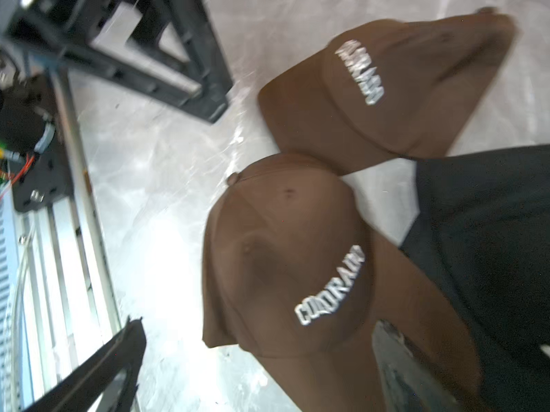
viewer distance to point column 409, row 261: 22 cm
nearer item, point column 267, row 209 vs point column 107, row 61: point column 107, row 61
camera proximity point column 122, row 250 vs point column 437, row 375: point column 437, row 375
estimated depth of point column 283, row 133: 26 cm
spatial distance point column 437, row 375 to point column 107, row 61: 15 cm
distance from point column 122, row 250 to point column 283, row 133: 23 cm
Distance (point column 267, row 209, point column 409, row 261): 14 cm
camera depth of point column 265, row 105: 27 cm
